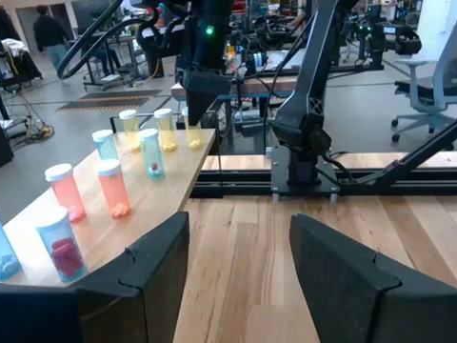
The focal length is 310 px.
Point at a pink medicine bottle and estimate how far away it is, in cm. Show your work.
Position in the image: (59, 172)
Endpoints: (56, 165), (73, 222)
Size in the image = sqrt((73 - 56)^2 + (222 - 165)^2) = 59 px
True size ≈ 6.5 cm
Depth = focal length * true size / size in the image = 310 * 6.5 / 59 = 34.2 cm
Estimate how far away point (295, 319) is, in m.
0.366
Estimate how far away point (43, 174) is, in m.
2.802
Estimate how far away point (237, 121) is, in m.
2.706
